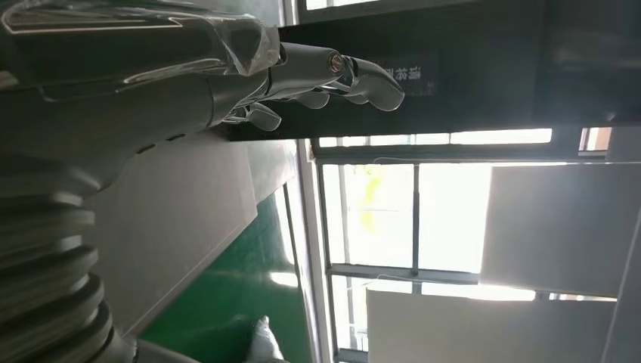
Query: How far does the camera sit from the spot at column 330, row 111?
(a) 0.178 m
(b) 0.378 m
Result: (b)
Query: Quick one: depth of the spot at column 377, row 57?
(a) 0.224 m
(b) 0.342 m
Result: (b)
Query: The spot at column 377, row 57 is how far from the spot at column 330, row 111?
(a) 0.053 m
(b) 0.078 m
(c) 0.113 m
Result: (b)
